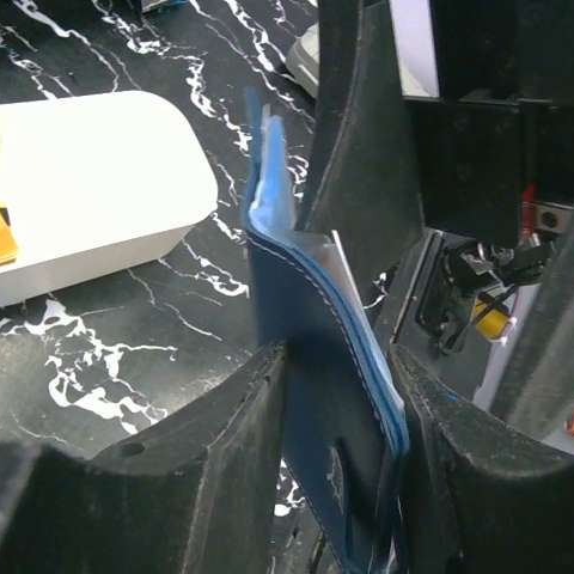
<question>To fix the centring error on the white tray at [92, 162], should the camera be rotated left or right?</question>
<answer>left</answer>
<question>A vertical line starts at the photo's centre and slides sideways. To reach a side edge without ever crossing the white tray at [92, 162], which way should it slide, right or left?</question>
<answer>right</answer>
